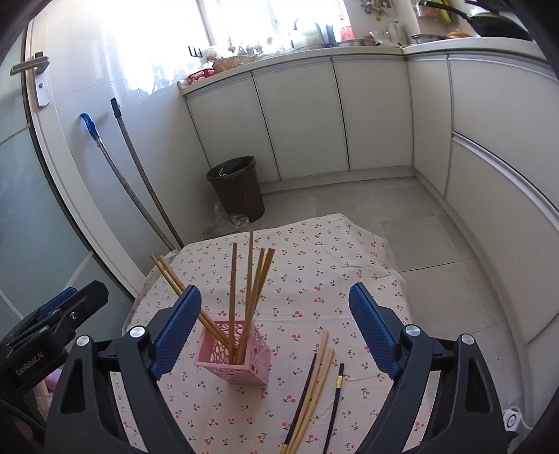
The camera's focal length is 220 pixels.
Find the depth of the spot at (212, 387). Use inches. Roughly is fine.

11 in from the camera.

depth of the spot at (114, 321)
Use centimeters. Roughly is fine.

41 cm.

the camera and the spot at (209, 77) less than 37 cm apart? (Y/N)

N

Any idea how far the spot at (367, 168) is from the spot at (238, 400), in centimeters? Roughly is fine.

Roughly 121 cm.

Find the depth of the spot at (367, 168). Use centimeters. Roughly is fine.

It's roughly 111 cm from the lens.

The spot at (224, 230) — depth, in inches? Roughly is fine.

About 40 in from the camera.

